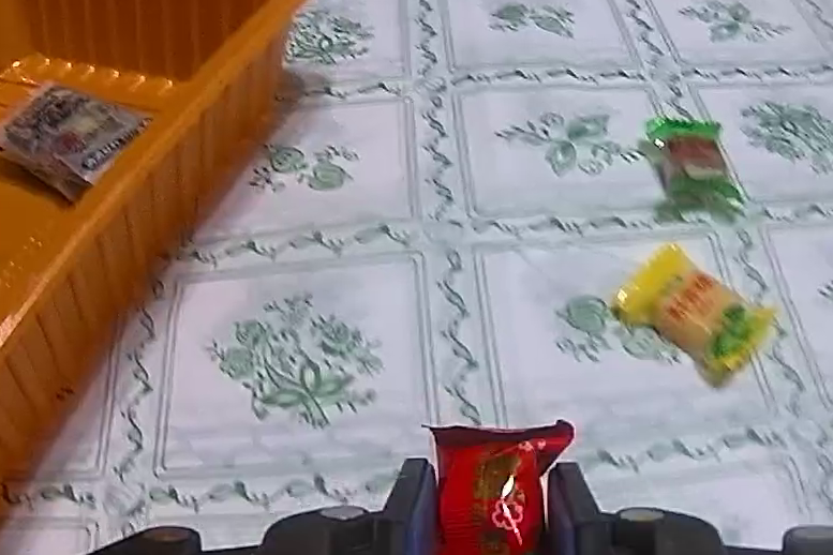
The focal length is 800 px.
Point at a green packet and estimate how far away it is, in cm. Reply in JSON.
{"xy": [685, 145], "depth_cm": 28.2}
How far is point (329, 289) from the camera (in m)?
0.254
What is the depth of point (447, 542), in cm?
13.0
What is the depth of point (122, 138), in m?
0.266
